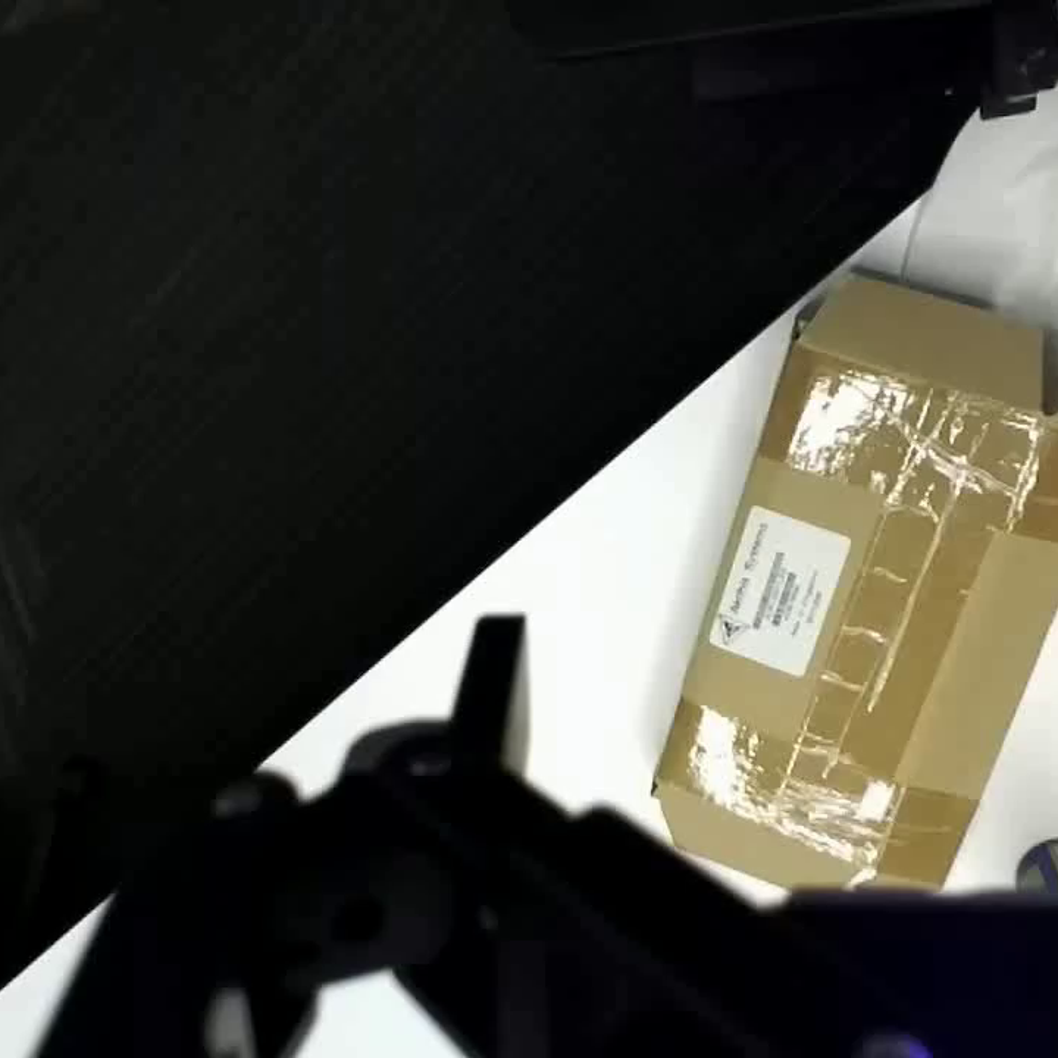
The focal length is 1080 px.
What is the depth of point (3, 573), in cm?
146.1
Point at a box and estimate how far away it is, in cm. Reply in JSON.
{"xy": [939, 435], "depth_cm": 48.2}
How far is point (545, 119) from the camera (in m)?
1.19
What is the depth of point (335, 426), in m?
1.33
